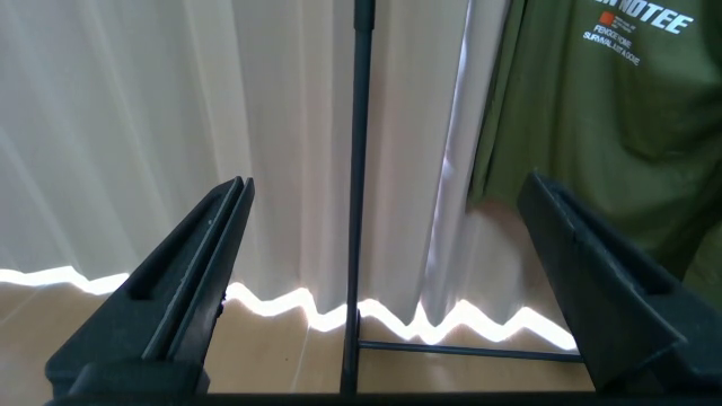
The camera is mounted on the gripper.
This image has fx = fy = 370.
Distance from the point at column 279, row 372 to the point at column 489, row 165? Measure in cm.
Answer: 67.7 cm
From the camera, how far is the point at column 605, row 56? Measure in cm.
Answer: 49.8 cm
how far away is the point at column 519, row 33 from the camera in this shot
Measure in cm.
Answer: 60.3 cm
Tell me the distance between the camera and the point at column 279, row 372. Measure in cm.
Answer: 88.9 cm
Camera-to-point at column 329, row 224 range? Measure in cm.
Answer: 84.8 cm
In this picture, how far from the camera is the point at column 404, row 378? Measure in cm.
Answer: 87.5 cm
How far is the point at column 366, row 103 from me, looking through this camera? Measure in cm.
Answer: 53.1 cm
What's the depth of the point at column 489, row 165 in this frame? Measure in cm.
Answer: 72.3 cm
